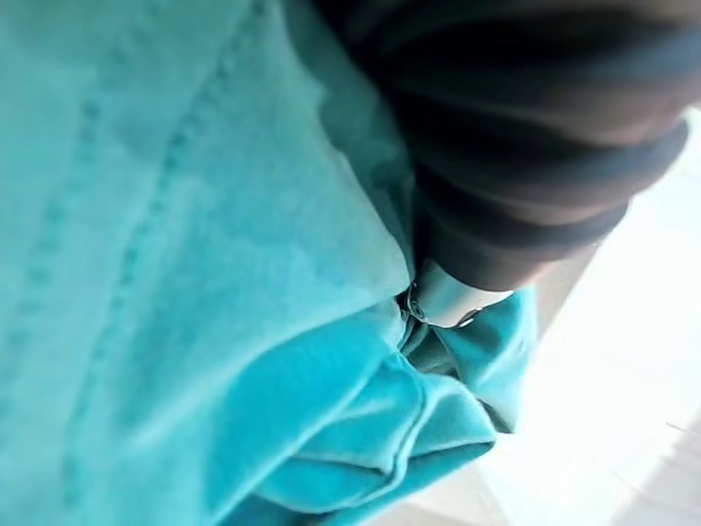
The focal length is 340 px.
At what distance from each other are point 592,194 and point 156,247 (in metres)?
0.092

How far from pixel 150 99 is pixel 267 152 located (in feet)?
0.073

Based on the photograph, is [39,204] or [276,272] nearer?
[39,204]

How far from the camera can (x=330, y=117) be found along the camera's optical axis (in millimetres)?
79

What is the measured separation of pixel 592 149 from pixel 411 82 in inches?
1.54

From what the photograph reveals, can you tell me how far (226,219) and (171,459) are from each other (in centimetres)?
5.6

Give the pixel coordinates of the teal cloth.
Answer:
[198,275]

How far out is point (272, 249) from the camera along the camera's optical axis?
0.265ft

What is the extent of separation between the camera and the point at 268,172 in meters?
0.076

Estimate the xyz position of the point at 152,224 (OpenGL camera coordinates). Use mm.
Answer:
(-39, 11, -66)

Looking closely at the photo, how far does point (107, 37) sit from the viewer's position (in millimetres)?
53

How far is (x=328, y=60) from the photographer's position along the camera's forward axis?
73 mm

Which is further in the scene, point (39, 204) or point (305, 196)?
point (305, 196)

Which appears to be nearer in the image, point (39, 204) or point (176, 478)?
point (39, 204)

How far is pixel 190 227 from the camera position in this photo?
0.072 m

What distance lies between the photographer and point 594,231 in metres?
0.089

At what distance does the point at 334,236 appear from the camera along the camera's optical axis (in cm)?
8.5

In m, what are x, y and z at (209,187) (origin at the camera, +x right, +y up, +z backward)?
(-0.031, 0.020, -0.072)
